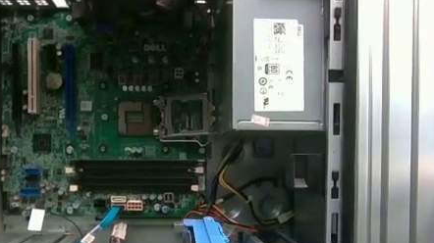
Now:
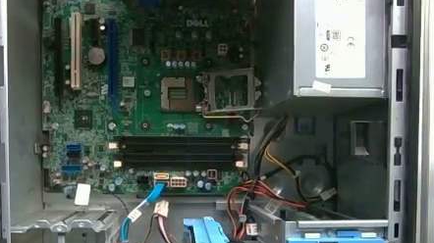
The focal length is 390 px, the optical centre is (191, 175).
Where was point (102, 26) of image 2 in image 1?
[59, 52]
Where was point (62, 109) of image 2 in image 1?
[20, 133]
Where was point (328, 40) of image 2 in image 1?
[267, 74]
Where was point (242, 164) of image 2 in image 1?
[197, 187]
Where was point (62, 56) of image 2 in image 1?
[20, 81]
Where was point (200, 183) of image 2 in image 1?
[157, 206]
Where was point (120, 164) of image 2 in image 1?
[76, 188]
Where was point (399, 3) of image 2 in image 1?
[335, 38]
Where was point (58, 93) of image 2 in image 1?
[16, 117]
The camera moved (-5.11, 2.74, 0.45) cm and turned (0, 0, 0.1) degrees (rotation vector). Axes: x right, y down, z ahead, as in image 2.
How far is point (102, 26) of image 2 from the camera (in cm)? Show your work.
Same point in image 1: (59, 52)
Lens distortion: small
Corrected for the turn = (59, 52) rotated by (0, 0, -0.1) degrees = (59, 52)
Shift in x = 59 - 102 = -43 px
Pixels from centre = 59 - 191 = -132 px
Depth = (focal length * move right - pixels from centre * move ahead) / shift = (390 * (-5.11) - (-132) * 0.45) / (-43) = (-1992.9 - (-59.4)) / (-43) = -1933.5 / (-43) = 45.0 cm
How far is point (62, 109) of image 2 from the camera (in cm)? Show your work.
Same point in image 1: (20, 133)
Lens distortion: small
Corrected for the turn = (20, 133) rotated by (0, 0, -0.1) degrees = (20, 133)
Shift in x = 20 - 62 = -42 px
Pixels from centre = 20 - 191 = -171 px
Depth = (focal length * move right - pixels from centre * move ahead) / shift = (390 * (-5.11) - (-171) * 0.45) / (-42) = (-1992.9 - (-76.95)) / (-42) = -1915.95 / (-42) = 45.6 cm
